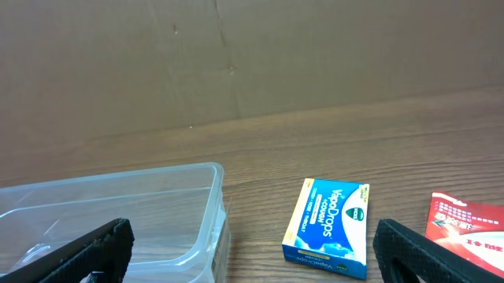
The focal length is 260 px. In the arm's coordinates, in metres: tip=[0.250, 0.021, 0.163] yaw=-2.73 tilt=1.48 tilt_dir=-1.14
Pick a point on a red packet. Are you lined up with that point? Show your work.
Red packet: pixel (465, 222)
Spot straight below the gripper: below the image
Gap right in the image ≈ 0.185 m
Gap up in the image ≈ 0.111 m
Image right, in the arm's axes = (cos(yaw), sin(yaw)) = (cos(-2.73), sin(-2.73)) = (-0.916, -0.400)
Image up, in the arm's axes = (-sin(yaw), cos(yaw)) = (0.400, -0.916)
Move = gap right × image right + gap up × image up = 0.185 × (-0.916, -0.400) + 0.111 × (0.400, -0.916) = (-0.125, -0.176) m
Target = tip + move = (0.250, 0.021) + (-0.125, -0.176) = (0.125, -0.155) m
Distance to move = √((-0.125)² + (-0.176)²) = 0.216 m
Lined up (within 0.02 m)? 0.216 ≥ 0.02, so no
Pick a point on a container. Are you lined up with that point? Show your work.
Container: pixel (167, 197)
Spot straight below the gripper: below the image
Gap right in the image ≈ -0.130 m
Gap up in the image ≈ 0.180 m
Image right, in the arm's axes = (cos(yaw), sin(yaw)) = (cos(-2.73), sin(-2.73)) = (-0.916, -0.400)
Image up, in the arm's axes = (-sin(yaw), cos(yaw)) = (0.400, -0.916)
Move = gap right × image right + gap up × image up = -0.130 × (-0.916, -0.400) + 0.180 × (0.400, -0.916) = (0.191, -0.113) m
Target = tip + move = (0.250, 0.021) + (0.191, -0.113) = (0.441, -0.092) m
Distance to move = √(0.191² + (-0.113)²) = 0.222 m
Lined up (within 0.02 m)? 0.222 ≥ 0.02, so no
